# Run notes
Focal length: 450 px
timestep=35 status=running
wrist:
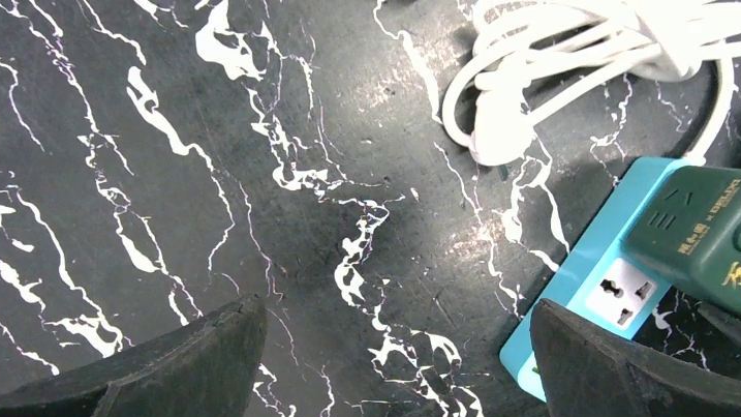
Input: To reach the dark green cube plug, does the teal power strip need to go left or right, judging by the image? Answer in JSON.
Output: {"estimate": "right"}
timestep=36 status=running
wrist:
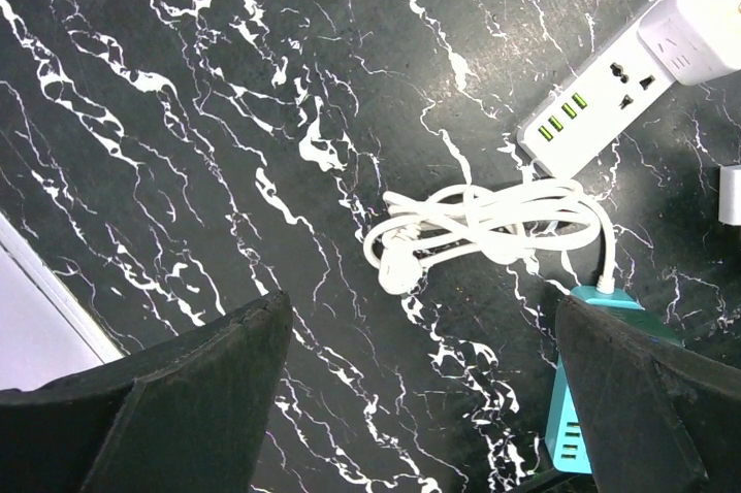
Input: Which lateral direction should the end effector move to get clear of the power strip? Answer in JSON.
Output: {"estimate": "left"}
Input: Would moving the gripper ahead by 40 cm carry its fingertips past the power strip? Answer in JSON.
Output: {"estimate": true}
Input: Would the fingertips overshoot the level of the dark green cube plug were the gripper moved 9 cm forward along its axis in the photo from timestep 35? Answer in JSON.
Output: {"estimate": true}
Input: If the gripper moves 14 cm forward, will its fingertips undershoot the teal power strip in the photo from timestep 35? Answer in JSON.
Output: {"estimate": false}
